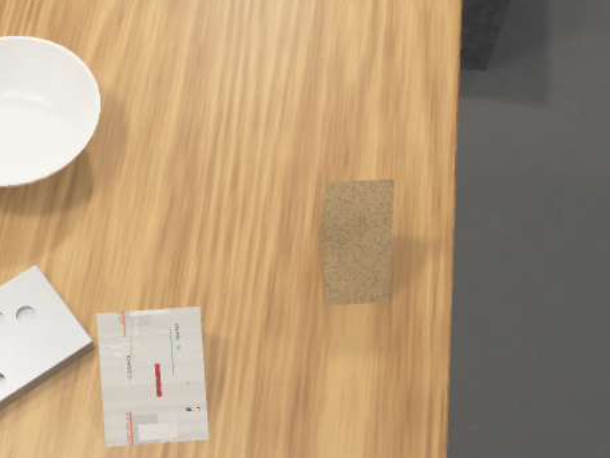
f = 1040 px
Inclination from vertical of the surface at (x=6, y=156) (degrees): 90
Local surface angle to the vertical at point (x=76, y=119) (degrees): 46
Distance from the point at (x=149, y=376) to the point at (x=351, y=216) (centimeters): 19.2
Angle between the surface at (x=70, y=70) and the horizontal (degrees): 60
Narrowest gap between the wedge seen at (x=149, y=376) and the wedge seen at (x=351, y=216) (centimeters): 9.9
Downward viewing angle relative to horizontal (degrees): 60
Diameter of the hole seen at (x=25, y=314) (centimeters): 1.5
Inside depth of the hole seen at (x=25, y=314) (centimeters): 0.4
